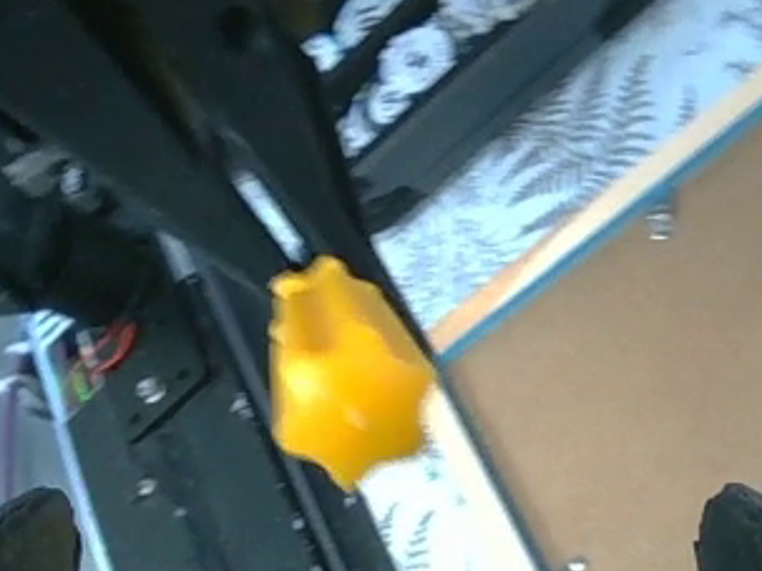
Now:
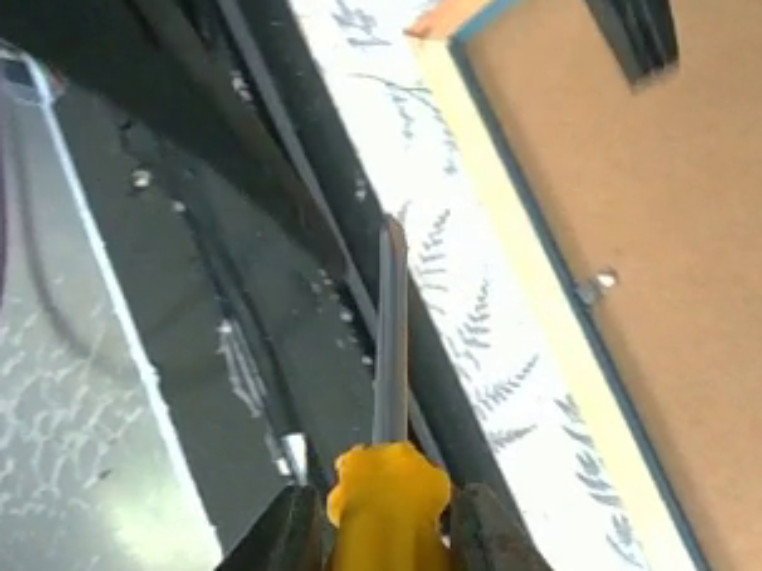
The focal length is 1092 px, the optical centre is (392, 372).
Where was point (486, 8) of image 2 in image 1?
[465, 336]
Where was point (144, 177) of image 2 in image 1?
[149, 485]
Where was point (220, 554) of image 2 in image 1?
out of view
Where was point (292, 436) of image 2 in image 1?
out of view
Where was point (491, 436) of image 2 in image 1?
out of view
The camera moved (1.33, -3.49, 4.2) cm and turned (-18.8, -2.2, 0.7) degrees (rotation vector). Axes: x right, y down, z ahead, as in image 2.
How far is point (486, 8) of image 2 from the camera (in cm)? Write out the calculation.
Same point in image 1: (465, 336)
Lens distortion: small
With the camera's turn undone = (465, 336) rotated by (18.8, 2.2, -0.7) degrees = (511, -42)
Disparity in y = -42 - 8 = -50 px
Pixels from centre = -42 - 372 = -414 px
Depth = (focal length * move down - pixels from centre * move ahead) / disparity = (1092 * (-3.49) - (-414) * 4.2) / (-50) = (-3811.08 - (-1738.8)) / (-50) = -2072.28 / (-50) = 41.4 cm
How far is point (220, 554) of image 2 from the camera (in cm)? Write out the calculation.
Same point in image 1: out of view, so can't triangulate
Estimated depth ≈ 52.1 cm
